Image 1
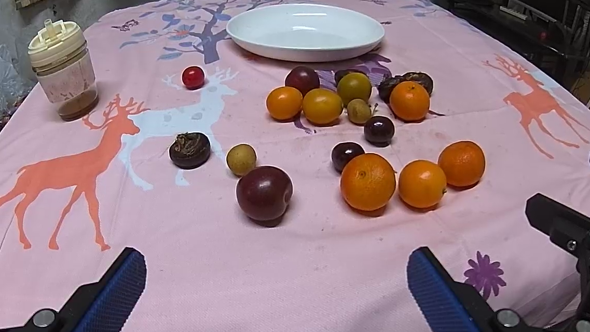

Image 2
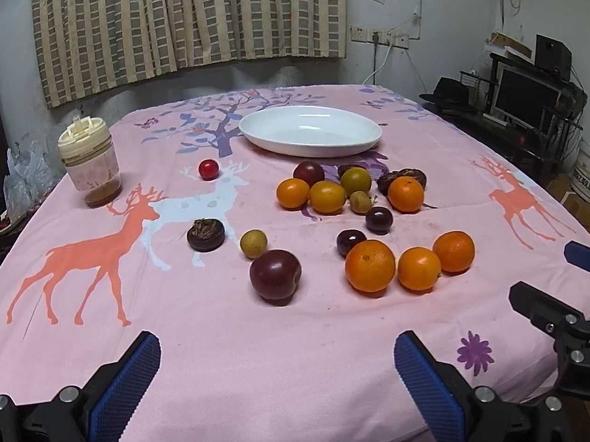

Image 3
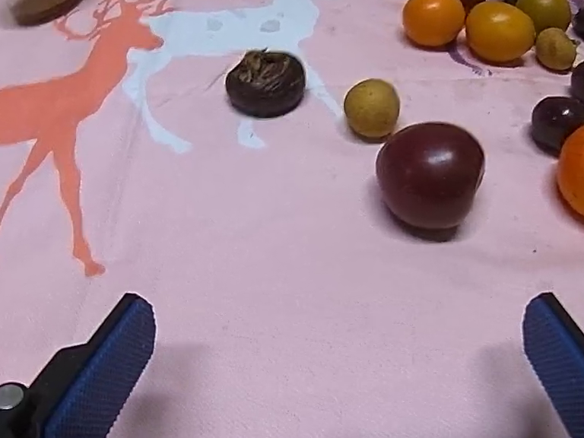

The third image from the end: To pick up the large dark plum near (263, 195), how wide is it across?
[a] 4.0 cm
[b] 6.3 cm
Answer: [a]
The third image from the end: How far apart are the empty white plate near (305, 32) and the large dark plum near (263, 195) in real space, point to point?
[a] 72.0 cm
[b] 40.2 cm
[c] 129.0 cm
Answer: [b]
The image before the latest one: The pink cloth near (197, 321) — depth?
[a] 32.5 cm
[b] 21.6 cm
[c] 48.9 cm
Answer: [b]
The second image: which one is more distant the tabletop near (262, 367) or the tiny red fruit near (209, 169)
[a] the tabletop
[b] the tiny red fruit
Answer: [b]
